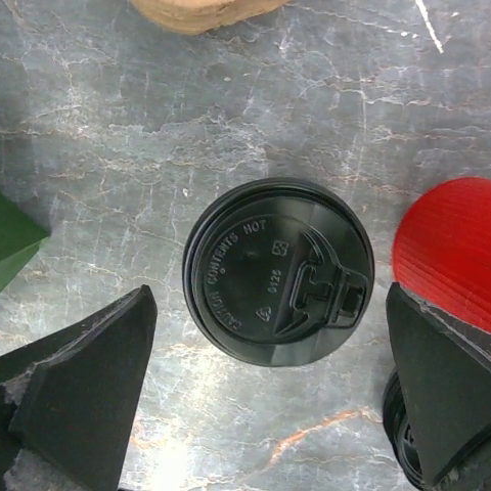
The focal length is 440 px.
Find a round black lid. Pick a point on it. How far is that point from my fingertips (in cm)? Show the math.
Where the fingertips would meet: pixel (270, 296), depth ≈ 15.0 cm
Round black lid: pixel (278, 255), depth ≈ 19.3 cm
Ahead = object depth − fingertip depth = 19.3 − 15.0 = 4.3 cm
Right of the fingertips ≈ 0.3 cm
Down from the fingertips ≈ -1.3 cm
Total distance = √(ahead² + right² + down²) = √(4.3² + 0.3² + (-1.3)²) = 4.5 cm
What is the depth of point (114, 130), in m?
0.271
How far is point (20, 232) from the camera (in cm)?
25.5
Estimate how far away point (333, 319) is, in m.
0.199
